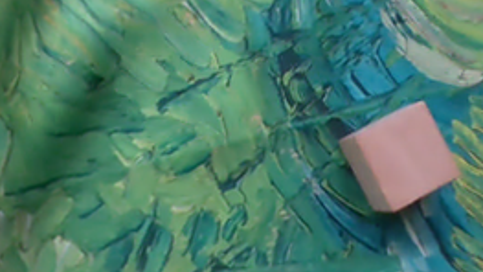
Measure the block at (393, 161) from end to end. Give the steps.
Real size ~ 3.5 cm
Edges: (358, 181), (441, 137)
Size in the image = sqrt((441 - 358)**2 + (181 - 137)**2) = 94 px
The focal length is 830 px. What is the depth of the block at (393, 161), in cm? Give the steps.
Distance from the camera = focal length * real size / size in the image = 830 * 3.5 / 94 = 30.9 cm
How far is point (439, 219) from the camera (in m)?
0.324
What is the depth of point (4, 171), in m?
0.286
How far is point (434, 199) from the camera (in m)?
0.325
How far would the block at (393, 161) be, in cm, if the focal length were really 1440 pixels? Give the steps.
Distance from the camera = focal length * real size / size in the image = 1440 * 3.5 / 94 = 53.6 cm
